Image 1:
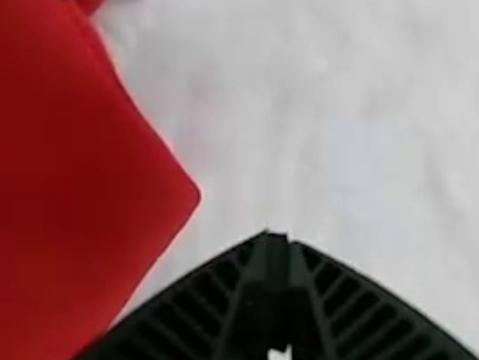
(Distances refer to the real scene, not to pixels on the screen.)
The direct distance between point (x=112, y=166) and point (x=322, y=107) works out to 0.055 m.
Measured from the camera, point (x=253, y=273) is 0.121 m away.
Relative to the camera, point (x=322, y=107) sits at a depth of 0.168 m.
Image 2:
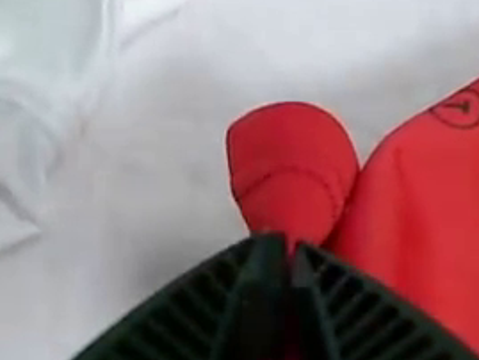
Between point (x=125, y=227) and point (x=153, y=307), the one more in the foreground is point (x=153, y=307).
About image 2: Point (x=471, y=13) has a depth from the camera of 0.193 m.
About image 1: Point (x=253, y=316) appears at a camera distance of 0.119 m.
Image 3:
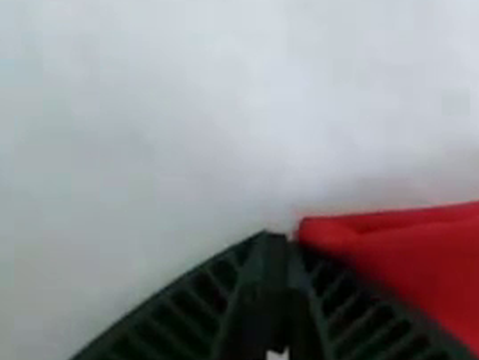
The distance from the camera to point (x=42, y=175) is 0.167 m.
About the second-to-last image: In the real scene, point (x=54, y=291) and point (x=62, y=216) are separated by 0.019 m, point to point.
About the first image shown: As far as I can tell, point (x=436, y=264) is 0.172 m from the camera.
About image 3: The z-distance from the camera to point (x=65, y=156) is 0.165 m.
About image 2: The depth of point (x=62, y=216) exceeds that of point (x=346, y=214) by 0.048 m.
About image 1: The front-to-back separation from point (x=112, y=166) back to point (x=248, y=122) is 0.041 m.
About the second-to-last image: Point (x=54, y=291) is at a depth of 0.209 m.
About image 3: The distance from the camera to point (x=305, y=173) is 0.161 m.
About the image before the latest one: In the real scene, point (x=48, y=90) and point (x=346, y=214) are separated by 0.083 m, point to point.
